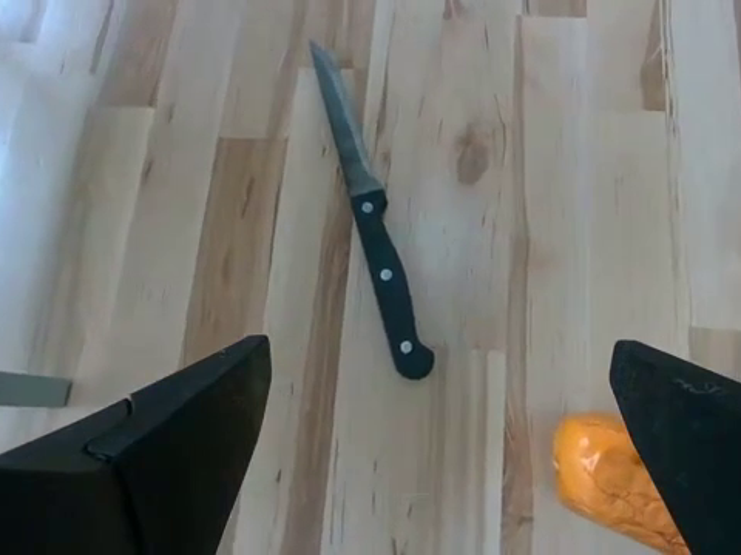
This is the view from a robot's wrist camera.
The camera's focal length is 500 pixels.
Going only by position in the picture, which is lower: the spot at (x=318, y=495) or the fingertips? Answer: The spot at (x=318, y=495) is lower in the picture.
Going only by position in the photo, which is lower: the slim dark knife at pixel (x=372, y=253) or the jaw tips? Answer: The jaw tips are lower in the photo.
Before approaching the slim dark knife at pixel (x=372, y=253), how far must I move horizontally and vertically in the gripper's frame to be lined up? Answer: You'd move 23 millimeters to the left and 22 millimeters down.
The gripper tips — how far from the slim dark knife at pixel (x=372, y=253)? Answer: It measures 164 millimeters.
